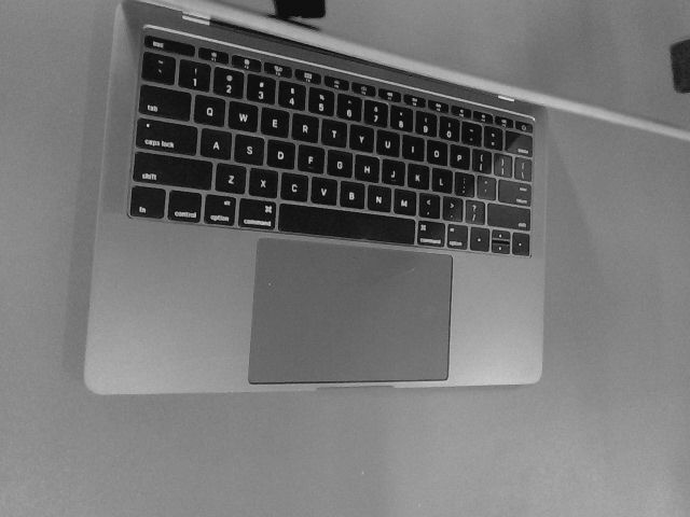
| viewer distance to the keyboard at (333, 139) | 31.3 centimetres. |
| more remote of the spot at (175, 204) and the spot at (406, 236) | The spot at (406, 236). |
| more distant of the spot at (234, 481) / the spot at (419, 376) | The spot at (419, 376). |
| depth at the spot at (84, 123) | 26.7 centimetres. |
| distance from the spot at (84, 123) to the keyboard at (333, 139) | 14.0 centimetres. |
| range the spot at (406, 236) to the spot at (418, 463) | 15.3 centimetres. |
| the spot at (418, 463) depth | 33.6 centimetres. |
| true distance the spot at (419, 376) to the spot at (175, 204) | 18.9 centimetres. |
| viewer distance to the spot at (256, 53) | 29.7 centimetres. |
